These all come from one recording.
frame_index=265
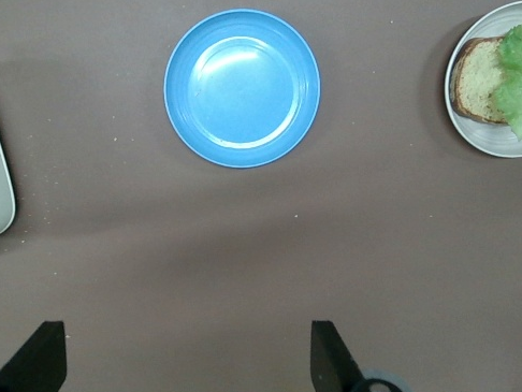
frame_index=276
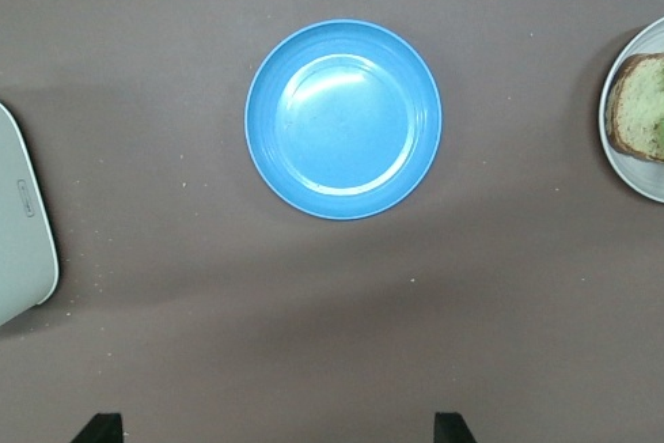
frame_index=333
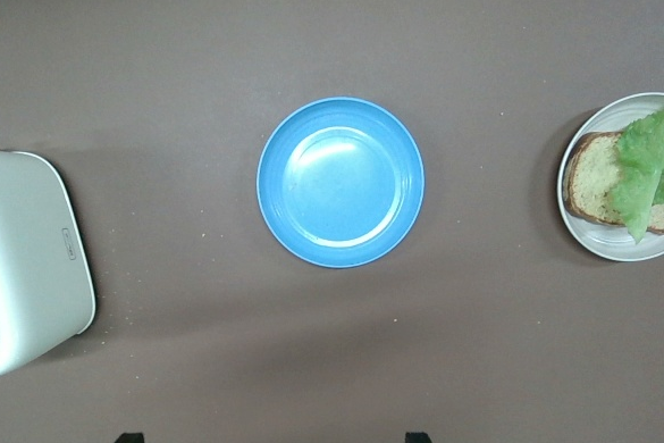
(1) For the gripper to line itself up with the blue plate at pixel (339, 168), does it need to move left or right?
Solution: right
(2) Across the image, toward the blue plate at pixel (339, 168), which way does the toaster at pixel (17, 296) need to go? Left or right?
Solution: right
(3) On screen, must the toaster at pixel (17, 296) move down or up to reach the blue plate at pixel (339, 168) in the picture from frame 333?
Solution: up
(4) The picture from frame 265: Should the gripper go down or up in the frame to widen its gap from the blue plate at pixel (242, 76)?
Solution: down
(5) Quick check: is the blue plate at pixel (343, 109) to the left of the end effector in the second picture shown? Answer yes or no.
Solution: no
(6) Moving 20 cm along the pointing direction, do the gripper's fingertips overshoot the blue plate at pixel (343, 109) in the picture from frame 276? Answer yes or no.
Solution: no
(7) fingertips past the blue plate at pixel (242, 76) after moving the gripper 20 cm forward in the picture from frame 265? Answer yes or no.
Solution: no
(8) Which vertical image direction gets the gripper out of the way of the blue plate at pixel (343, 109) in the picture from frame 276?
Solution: down
